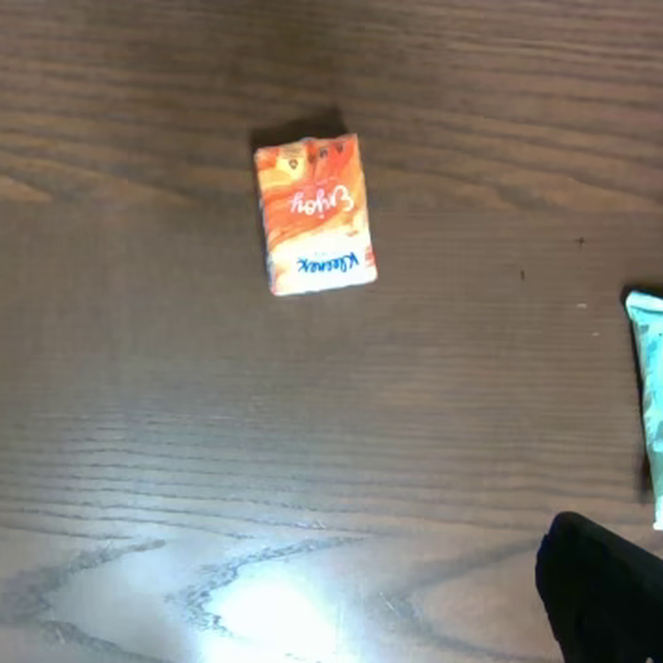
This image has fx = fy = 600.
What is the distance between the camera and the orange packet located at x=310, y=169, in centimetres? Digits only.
29.5
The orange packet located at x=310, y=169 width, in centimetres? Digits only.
5.0
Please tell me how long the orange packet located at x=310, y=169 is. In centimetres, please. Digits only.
7.6
